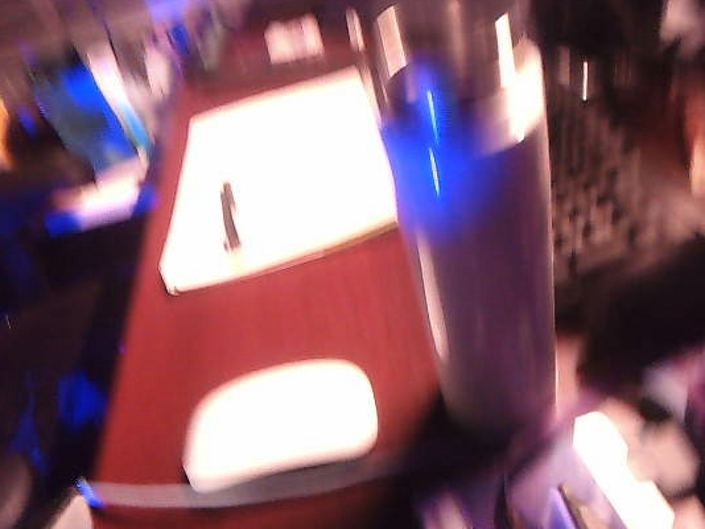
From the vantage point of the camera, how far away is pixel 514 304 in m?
0.26

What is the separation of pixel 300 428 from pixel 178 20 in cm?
105.0

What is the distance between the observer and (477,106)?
0.21 m

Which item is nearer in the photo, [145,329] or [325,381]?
[325,381]

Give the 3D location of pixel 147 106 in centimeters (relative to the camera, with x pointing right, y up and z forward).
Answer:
(-39.8, 30.8, 118.7)

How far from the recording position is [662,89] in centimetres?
51.7

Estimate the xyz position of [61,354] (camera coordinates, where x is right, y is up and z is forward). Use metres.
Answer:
(-0.432, -0.134, 0.915)

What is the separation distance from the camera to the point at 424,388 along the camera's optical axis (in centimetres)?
35.8

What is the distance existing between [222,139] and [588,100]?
394 mm

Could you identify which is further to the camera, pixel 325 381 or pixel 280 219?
pixel 280 219

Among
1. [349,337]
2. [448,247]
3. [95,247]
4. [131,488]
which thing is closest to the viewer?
[448,247]

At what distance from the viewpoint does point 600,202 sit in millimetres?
391

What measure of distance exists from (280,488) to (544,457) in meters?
0.14

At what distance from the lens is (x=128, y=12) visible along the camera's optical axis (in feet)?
3.91

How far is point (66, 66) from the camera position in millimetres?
989

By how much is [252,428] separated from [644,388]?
0.22 metres

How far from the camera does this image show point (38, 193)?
859 mm

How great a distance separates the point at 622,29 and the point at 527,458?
394 millimetres

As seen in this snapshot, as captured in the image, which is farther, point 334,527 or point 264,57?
point 264,57

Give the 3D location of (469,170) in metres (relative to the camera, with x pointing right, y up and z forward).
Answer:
(0.043, 0.035, 0.219)

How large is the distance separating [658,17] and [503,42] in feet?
1.36

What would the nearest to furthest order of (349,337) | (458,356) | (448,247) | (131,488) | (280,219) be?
(448,247) < (458,356) < (131,488) < (349,337) < (280,219)

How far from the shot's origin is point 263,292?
467 millimetres
